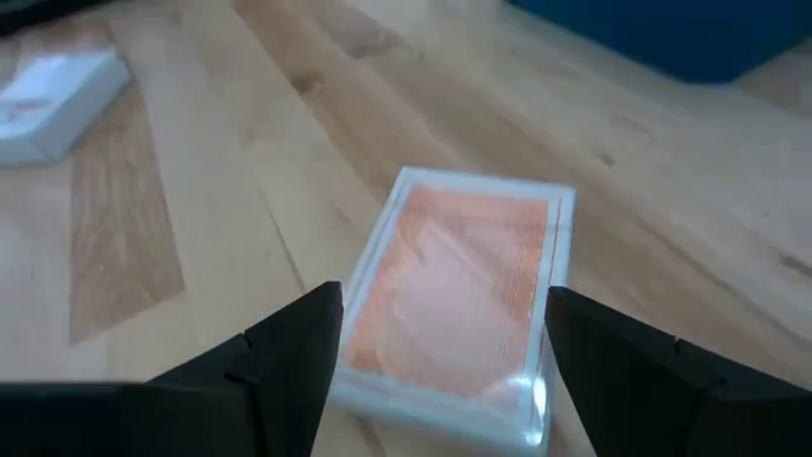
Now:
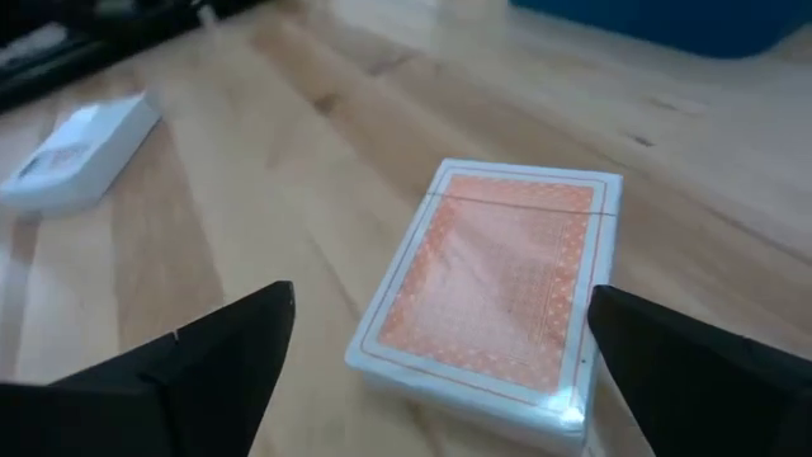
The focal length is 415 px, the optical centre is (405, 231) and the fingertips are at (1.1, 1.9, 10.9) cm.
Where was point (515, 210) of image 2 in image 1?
[477, 221]
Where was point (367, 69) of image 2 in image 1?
[350, 50]
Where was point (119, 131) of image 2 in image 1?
[84, 89]
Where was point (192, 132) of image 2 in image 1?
[164, 97]
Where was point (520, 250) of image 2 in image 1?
[481, 263]
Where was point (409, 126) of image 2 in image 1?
[386, 117]
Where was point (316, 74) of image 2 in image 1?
[298, 49]
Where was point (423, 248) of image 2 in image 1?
[386, 256]
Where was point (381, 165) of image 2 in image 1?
[353, 156]
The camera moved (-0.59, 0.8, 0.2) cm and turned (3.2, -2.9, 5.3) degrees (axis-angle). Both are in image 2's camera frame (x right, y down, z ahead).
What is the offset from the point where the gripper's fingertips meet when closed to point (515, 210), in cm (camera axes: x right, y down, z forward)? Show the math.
Same point in image 1: (477, 221)
Lens distortion: small
Without the rotation = (477, 221) rotated by (-3.2, 2.9, -5.3) degrees = (499, 237)
Disparity in y = 237 - 210 = 27 px
Pixels from centre = 237 - 231 = 6 px
Depth = (focal length · move down - pixels from centre · move ahead) / disparity = (415 · 0.8 - 6 · 0.2) / 27 = (332 - 1.2) / 27 = 330.8 / 27 = 12.3 cm
Right of the camera = (x - centre x) · depth / focal length = (515 - 405) · 12.3 / 415 = 3.3 cm
Down from the camera = (y - centre y) · depth / focal length = (210 - 231) · 12.3 / 415 = -0.6 cm
From the fingertips = (right, down, depth) - fingertips = (3.3, -0.6, 12.3) - (1.1, 1.9, 10.9) = (2.2, -2.5, 1.4) cm
Between the fingers? no
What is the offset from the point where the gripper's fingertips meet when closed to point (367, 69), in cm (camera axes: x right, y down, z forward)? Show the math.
Same point in image 1: (350, 50)
Lens distortion: small
Without the rotation = (350, 50) rotated by (-3.2, 2.9, -5.3) degrees = (357, 83)
Disparity in y = 83 - 69 = 14 px
Pixels from centre = 83 - 231 = -148 px
Depth = (focal length · move down - pixels from centre · move ahead) / disparity = (415 · 0.8 - (-148) · 0.2) / 14 = (332 - (-29.6)) / 14 = 361.6 / 14 = 25.8 cm
Right of the camera = (x - centre x) · depth / focal length = (367 - 405) · 25.8 / 415 = -2.4 cm
Down from the camera = (y - centre y) · depth / focal length = (69 - 231) · 25.8 / 415 = -10.1 cm
From the fingertips = (right, down, depth) - fingertips = (-2.4, -10.1, 25.8) - (1.1, 1.9, 10.9) = (-3.5, -12.0, 14.9) cm
Between the fingers? no
